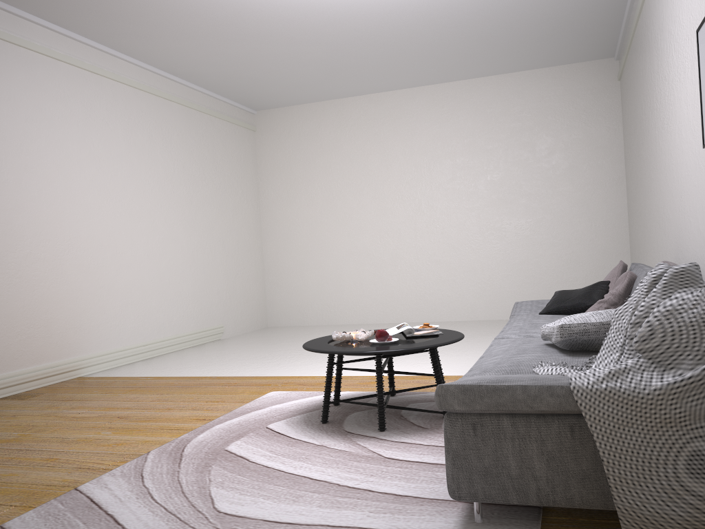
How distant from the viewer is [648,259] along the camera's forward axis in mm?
5878

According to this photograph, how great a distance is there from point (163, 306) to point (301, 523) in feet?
17.0

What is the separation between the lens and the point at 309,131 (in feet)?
28.9

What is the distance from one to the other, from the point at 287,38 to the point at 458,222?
3.32 metres

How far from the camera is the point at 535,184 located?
7898mm

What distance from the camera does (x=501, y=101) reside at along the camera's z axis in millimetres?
7989

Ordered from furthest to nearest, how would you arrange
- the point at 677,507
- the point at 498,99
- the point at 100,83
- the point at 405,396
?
the point at 498,99, the point at 100,83, the point at 405,396, the point at 677,507

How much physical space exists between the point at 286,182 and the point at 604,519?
7.52 m

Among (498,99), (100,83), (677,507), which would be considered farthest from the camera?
(498,99)

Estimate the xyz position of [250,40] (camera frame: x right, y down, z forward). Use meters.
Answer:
(-1.29, -2.28, 6.22)

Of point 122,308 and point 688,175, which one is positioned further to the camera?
point 122,308

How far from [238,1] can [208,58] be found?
5.06 feet

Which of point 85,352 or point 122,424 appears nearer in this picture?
point 122,424

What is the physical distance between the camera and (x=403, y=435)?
308 cm

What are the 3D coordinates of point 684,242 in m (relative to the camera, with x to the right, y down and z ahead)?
(2.02, -0.15, 4.00)

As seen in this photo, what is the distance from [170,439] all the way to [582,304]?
2624 millimetres

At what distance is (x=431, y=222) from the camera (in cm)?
832

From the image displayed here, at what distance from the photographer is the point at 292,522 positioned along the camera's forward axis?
2.13 metres

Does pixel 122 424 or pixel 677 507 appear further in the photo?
pixel 122 424

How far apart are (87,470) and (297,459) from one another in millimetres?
1012

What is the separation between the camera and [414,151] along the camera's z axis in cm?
836

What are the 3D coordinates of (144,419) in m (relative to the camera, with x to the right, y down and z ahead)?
(-1.46, 0.97, 3.83)

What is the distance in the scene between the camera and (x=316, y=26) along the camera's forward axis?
19.5 feet
